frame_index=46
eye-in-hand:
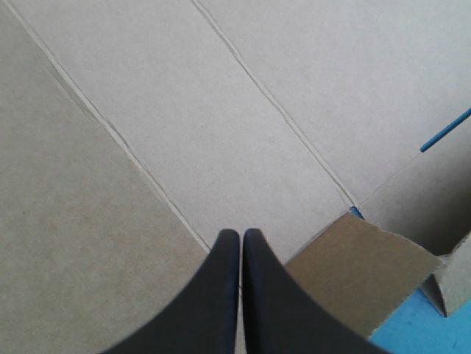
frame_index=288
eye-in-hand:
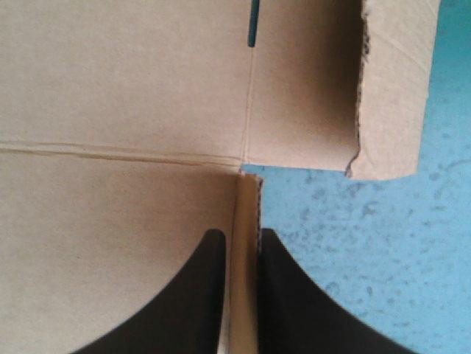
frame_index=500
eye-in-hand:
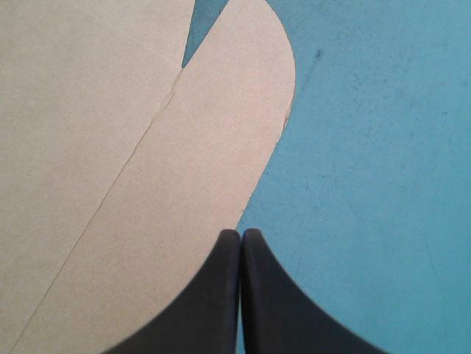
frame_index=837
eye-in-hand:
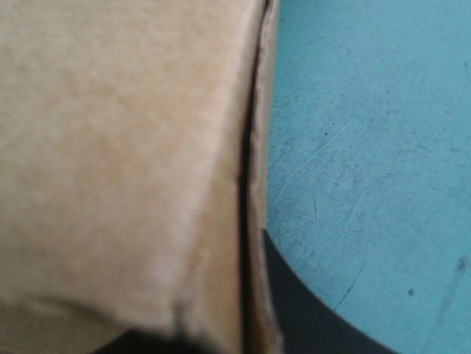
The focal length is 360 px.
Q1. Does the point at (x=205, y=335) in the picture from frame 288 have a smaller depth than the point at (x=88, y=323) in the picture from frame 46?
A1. Yes.

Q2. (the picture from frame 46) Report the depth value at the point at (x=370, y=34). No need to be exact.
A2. 10 inches.

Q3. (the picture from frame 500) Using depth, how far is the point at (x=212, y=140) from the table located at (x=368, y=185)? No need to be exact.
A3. 5 inches.

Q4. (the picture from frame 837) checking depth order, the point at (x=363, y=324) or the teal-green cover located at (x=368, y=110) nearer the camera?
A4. The point at (x=363, y=324).

